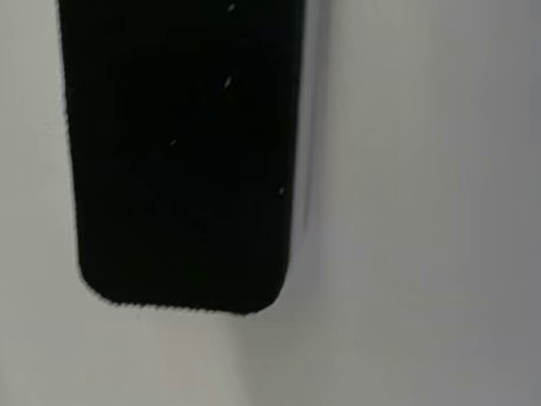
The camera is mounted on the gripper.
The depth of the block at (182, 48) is 21.4 cm.
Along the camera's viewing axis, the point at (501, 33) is 22.6 cm out.
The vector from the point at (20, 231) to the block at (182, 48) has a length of 9.3 cm.
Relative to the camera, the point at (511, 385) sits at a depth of 27.5 cm.
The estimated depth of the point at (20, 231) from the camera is 26.5 cm.
